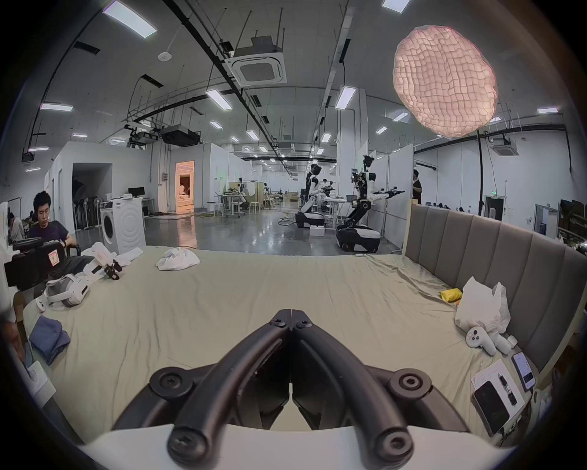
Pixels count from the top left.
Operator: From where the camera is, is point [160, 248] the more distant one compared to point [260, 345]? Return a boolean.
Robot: true
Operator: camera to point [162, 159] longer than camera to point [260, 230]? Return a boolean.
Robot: true
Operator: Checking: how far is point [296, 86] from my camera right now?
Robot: 4531 millimeters
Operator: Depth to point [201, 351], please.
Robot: 318 millimeters
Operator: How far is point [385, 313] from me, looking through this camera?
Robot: 485 millimeters
